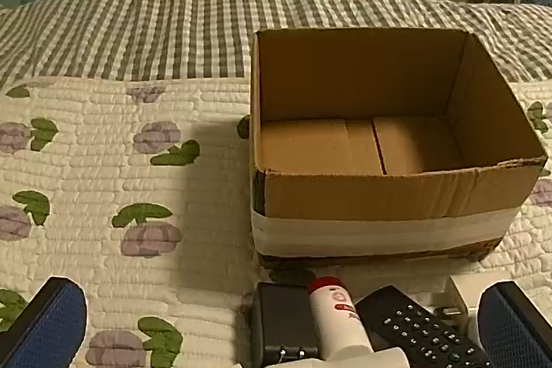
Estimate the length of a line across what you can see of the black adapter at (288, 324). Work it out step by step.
Actual span ≈ 4.5 cm
Edge pixels: (249, 327), (314, 323)
Apparent span = √((314 - 249)² + (327 - 323)²) = 65 px
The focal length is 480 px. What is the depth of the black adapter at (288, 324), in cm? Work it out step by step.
Depth = focal length × actual span / apparent span = 480 × 4.5 / 65 = 33.2 cm
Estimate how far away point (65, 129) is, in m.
0.473
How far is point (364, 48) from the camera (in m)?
0.449
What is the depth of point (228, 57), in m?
0.559
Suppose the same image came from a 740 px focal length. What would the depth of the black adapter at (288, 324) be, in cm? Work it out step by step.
Depth = focal length × actual span / apparent span = 740 × 4.5 / 65 = 51.2 cm
